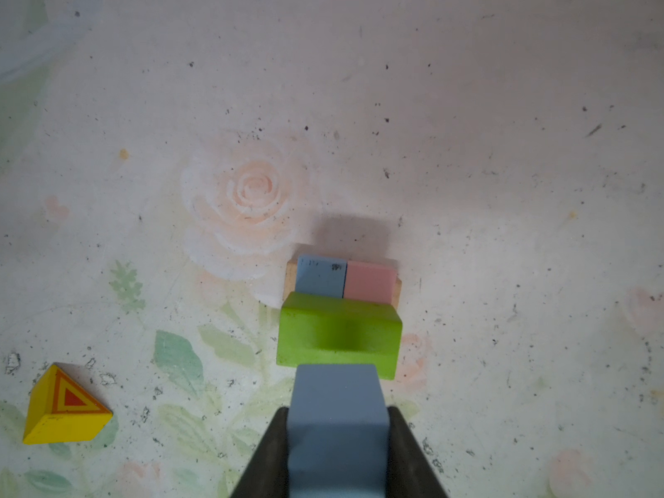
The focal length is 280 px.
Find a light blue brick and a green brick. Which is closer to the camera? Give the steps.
Light blue brick: at (319, 277), depth ≈ 16.2 cm
Green brick: at (340, 337), depth ≈ 13.6 cm
Compare the depths: 13.6 < 16.2
Closer to the camera: green brick
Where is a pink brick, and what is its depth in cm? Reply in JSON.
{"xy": [369, 281], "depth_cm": 16.3}
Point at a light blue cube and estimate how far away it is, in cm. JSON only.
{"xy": [336, 389], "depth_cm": 9.6}
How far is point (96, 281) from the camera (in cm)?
19.5
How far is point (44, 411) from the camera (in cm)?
18.3
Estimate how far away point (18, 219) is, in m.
0.189
